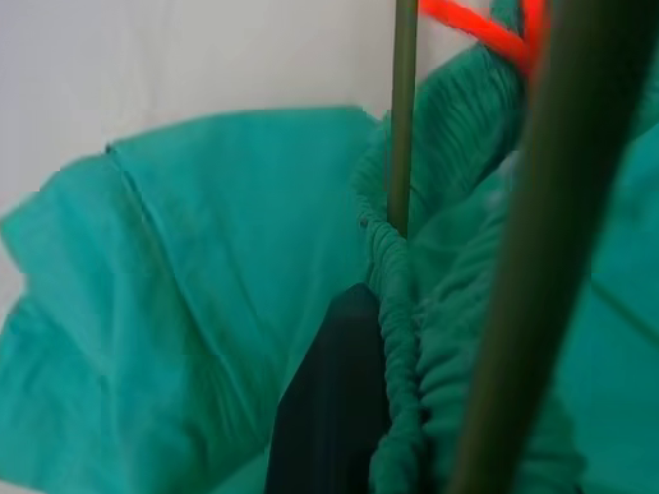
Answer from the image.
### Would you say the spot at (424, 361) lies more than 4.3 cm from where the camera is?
Yes.

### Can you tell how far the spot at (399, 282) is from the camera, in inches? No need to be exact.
I'd say 3 in.

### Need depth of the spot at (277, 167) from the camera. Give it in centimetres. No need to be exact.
Somewhere near 15 cm.

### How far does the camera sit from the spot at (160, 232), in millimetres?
I'd estimate 136 mm.

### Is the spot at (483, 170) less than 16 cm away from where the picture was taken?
Yes.

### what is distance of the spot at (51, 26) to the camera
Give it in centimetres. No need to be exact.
Its depth is about 25 cm.

